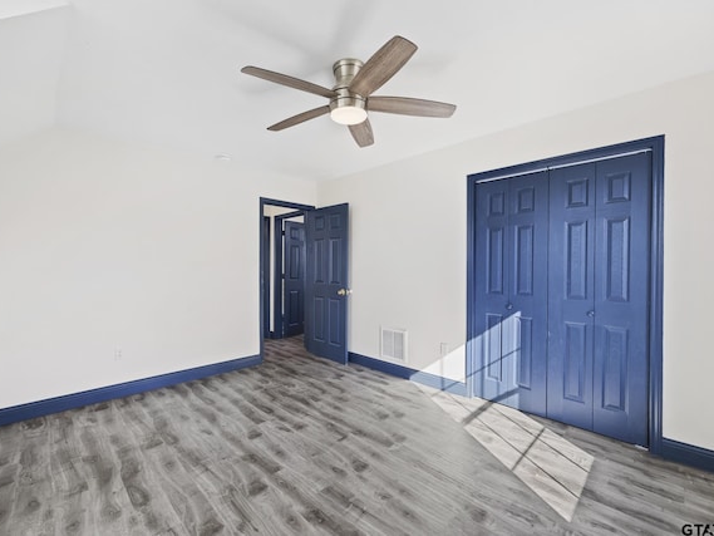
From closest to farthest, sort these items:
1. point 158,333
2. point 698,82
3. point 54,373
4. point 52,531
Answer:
1. point 52,531
2. point 698,82
3. point 54,373
4. point 158,333

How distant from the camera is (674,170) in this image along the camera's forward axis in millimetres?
2327

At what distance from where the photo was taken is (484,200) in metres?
3.24

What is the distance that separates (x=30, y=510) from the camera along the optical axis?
66.9 inches

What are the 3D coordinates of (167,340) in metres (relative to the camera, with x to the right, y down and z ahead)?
(-2.06, 0.79, 3.52)

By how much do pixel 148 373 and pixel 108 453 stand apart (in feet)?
4.12

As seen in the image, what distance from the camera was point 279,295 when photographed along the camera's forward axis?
230 inches

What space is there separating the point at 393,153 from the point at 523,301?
200 centimetres

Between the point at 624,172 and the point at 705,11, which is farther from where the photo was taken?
the point at 624,172

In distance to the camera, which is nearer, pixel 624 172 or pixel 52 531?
pixel 52 531

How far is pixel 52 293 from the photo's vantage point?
283 centimetres

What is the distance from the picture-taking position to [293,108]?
101 inches

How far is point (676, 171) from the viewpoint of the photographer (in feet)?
7.61

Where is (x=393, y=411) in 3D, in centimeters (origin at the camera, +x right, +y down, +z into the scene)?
(32, 128, 301)

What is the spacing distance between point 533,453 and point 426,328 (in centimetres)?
153

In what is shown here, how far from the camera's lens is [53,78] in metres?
2.02

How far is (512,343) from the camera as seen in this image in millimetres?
3081

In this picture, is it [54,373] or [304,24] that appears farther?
[54,373]

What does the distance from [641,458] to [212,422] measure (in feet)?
10.2

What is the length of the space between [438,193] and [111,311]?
3.48 metres

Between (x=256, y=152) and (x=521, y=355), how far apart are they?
10.9 ft

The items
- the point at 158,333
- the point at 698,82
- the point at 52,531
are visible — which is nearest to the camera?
the point at 52,531

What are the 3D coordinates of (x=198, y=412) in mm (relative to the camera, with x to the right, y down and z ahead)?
(-1407, 1278, 2900)
